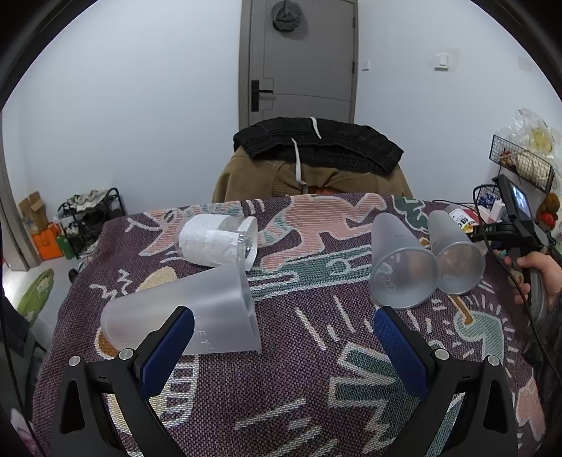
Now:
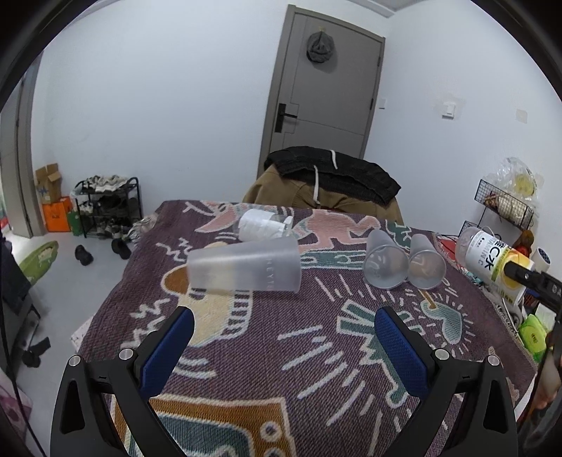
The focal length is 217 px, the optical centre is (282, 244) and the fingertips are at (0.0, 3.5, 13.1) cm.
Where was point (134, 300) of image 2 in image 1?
[64, 374]
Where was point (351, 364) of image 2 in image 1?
[350, 455]
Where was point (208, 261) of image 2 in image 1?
[123, 318]
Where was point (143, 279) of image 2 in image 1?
[72, 343]
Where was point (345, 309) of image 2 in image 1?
[343, 361]
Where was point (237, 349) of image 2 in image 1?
[180, 443]
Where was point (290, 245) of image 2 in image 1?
[227, 283]
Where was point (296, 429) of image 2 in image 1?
out of view
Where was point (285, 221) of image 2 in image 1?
[240, 228]
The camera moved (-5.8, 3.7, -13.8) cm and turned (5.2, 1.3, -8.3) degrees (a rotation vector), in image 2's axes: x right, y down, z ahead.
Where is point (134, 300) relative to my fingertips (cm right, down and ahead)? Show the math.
Match in image 1: (64, 374)
Lens distortion: too large to triangulate
Depth: about 22.9 cm
Right of the camera: about -19.5 cm
Down from the camera: about 7.3 cm
From the fingertips = (right, down, depth) - fingertips = (-19.5, 7.3, 22.9) - (0.0, 3.5, 13.1) = (-19.5, 3.8, 9.8) cm
Between the fingers? no
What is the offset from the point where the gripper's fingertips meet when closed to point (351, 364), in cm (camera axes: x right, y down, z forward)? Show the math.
Match in image 1: (350, 455)
Lens distortion: too large to triangulate
Depth: about 22.7 cm
Right of the camera: about 8.4 cm
Down from the camera: about 14.8 cm
From the fingertips = (right, down, depth) - fingertips = (8.4, 14.8, 22.7) - (0.0, 3.5, 13.1) = (8.4, 11.3, 9.6) cm
Between the fingers? no
